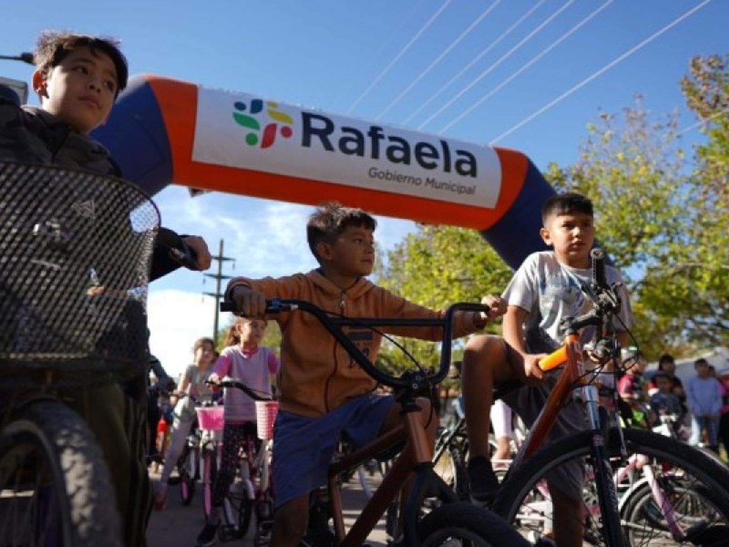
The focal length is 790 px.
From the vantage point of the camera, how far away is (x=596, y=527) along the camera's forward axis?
10.4 ft

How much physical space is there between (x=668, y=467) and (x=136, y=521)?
1.81m

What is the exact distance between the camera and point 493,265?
22202 millimetres

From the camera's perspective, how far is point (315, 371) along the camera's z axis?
3202 mm

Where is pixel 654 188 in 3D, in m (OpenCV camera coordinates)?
(8.06, -2.36, 21.86)

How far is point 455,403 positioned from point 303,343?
5.39 m

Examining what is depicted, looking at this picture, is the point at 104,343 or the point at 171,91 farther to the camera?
the point at 171,91

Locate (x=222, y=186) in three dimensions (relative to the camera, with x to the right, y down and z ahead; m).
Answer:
(-1.39, -0.85, 7.72)

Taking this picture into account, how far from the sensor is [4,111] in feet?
7.19

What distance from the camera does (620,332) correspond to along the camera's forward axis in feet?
11.6

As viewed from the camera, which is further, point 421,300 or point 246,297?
point 421,300

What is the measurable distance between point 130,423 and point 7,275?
0.66 metres

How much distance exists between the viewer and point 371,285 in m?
3.53

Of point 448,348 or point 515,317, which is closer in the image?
point 448,348

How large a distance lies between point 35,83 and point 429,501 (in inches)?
74.1

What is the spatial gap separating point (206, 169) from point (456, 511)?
5810 mm

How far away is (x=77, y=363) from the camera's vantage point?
1749mm

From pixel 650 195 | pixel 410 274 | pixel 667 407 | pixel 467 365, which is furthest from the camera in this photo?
pixel 410 274

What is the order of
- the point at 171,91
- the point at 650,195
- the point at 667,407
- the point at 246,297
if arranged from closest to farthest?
the point at 246,297 < the point at 171,91 < the point at 667,407 < the point at 650,195

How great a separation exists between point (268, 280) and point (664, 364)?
10418mm

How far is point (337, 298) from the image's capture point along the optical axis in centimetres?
340

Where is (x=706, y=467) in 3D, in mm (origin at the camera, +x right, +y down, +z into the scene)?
(1092, 621, 2517)

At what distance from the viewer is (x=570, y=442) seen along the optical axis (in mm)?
2830
